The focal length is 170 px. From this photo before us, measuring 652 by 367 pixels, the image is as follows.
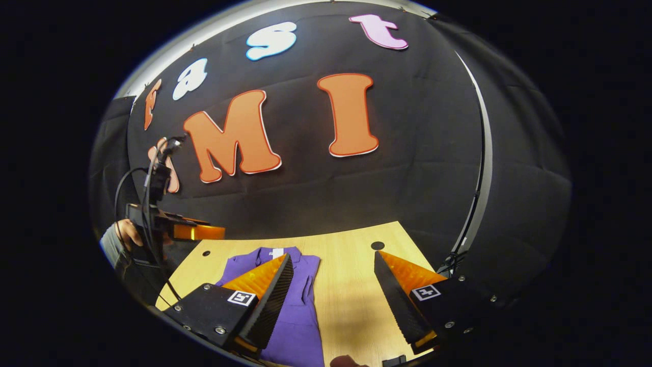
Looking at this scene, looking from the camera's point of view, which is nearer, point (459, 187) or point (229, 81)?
point (229, 81)

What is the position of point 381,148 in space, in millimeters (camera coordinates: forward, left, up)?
(499, -177, 147)

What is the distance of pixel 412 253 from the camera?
483 millimetres

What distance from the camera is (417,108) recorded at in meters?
0.42

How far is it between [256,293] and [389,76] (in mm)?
607

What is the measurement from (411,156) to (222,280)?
2.883 ft

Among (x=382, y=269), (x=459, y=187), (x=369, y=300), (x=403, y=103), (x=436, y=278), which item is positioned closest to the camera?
(x=436, y=278)

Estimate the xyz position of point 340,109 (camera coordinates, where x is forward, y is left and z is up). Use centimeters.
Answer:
(42.4, -3.8, 26.1)

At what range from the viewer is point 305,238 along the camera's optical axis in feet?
2.30

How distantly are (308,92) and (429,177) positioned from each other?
54.1cm

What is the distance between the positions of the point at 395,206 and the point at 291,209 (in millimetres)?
422

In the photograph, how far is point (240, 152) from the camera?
1.518 ft

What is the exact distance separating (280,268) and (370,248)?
0.53m

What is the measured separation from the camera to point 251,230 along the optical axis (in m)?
0.69

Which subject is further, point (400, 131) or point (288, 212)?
point (288, 212)

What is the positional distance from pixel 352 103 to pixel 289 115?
0.622 ft

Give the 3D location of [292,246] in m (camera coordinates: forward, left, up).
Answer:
(0.651, 0.150, -0.288)

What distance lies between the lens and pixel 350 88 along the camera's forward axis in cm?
39.0

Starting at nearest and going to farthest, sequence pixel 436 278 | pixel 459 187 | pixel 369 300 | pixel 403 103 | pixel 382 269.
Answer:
1. pixel 436 278
2. pixel 382 269
3. pixel 369 300
4. pixel 403 103
5. pixel 459 187

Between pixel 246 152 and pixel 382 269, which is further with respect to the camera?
pixel 246 152

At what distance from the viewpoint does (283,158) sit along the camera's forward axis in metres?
0.49

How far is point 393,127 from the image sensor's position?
1.512ft

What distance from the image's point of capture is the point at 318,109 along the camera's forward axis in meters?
0.42
